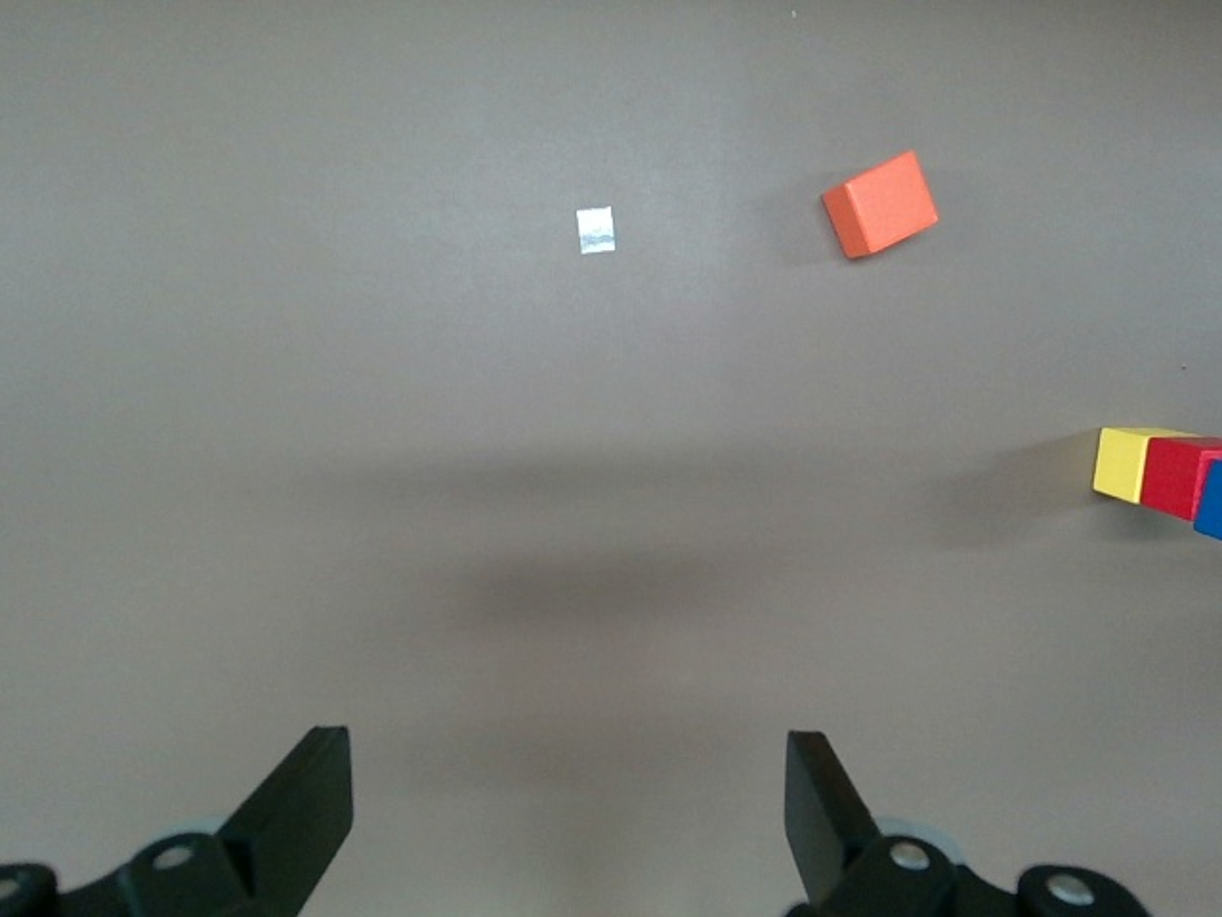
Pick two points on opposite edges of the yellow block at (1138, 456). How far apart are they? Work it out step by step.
Actual size ≈ 5.5 cm
Edge pixels: (1132, 503), (1143, 428)
Size in pixels = √((1143 - 1132)² + (503 - 428)²) = 76 px
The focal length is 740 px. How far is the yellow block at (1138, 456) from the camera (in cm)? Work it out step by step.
Depth = focal length × actual size / size in pixels = 740 × 5.5 / 76 = 53.6 cm
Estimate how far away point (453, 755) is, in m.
0.595
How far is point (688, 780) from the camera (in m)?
0.608
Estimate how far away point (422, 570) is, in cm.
56.2
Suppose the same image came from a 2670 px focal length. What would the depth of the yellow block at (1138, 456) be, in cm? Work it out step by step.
Depth = focal length × actual size / size in pixels = 2670 × 5.5 / 76 = 193.2 cm
